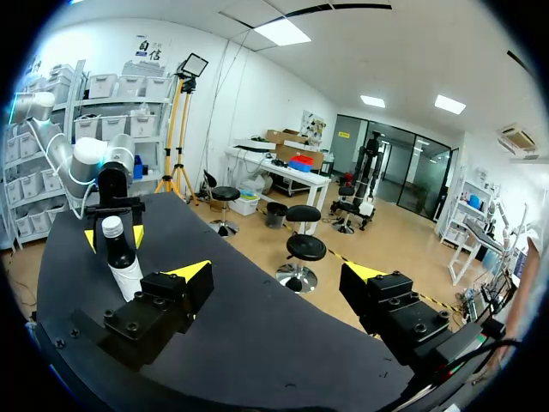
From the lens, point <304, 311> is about 357 mm away.
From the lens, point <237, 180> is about 3030 mm away.
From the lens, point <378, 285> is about 66 mm away.
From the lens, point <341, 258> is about 1974 mm away.
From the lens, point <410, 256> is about 2170 mm away.
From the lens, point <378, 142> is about 2385 mm away.
